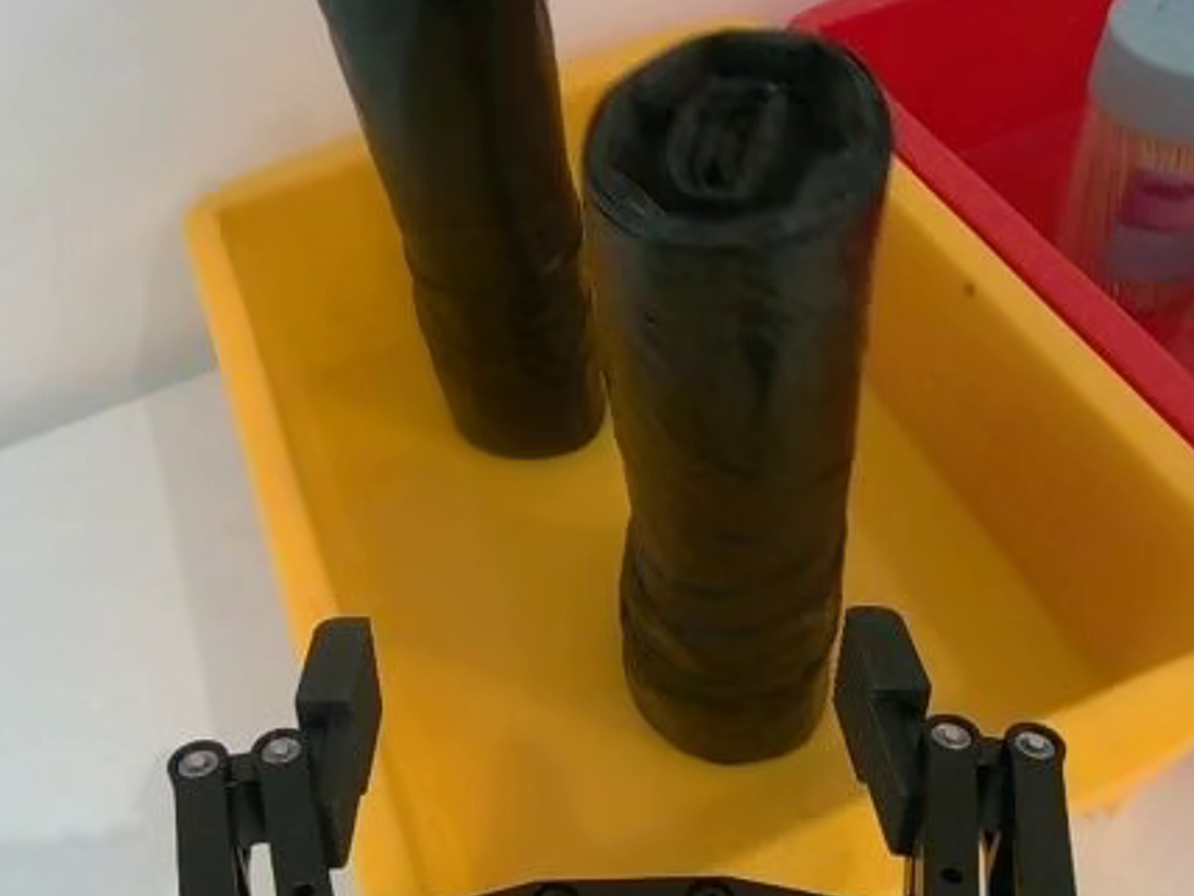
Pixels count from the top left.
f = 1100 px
teleop here, will the garbage bag at <735, 157> fit between the pads at 2 in open?

yes

How far does the camera sit from the garbage bag at <735, 157>? Roughly is fine.

About 6 in.

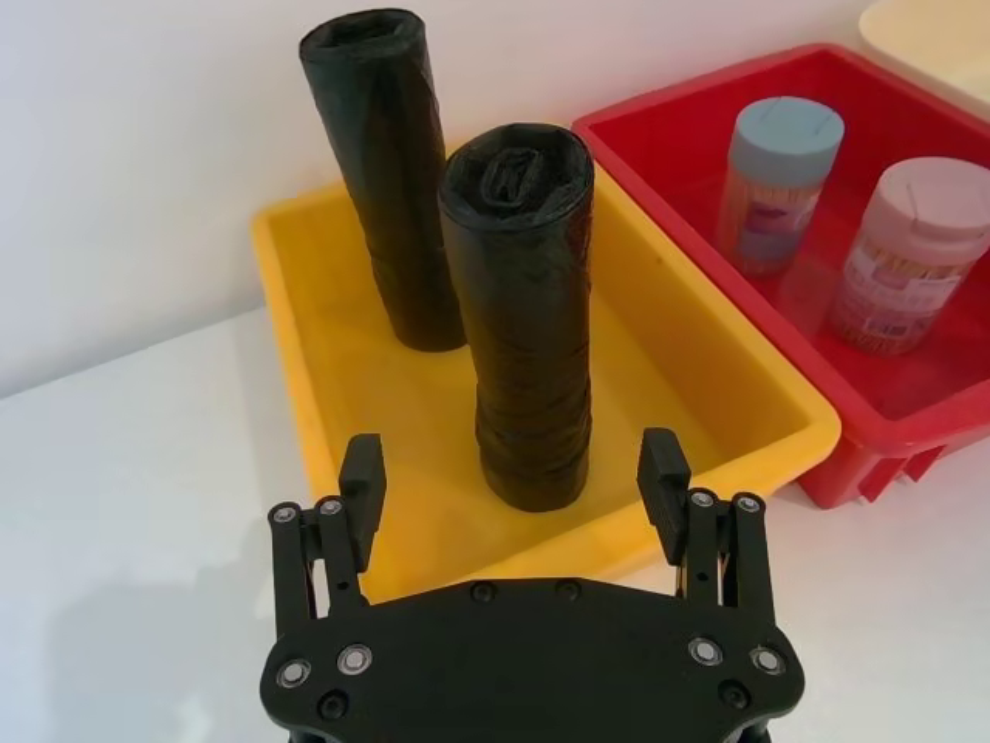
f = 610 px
How far does the camera sit from the jar at <922, 236>? Roughly is fine.

About 10 in.

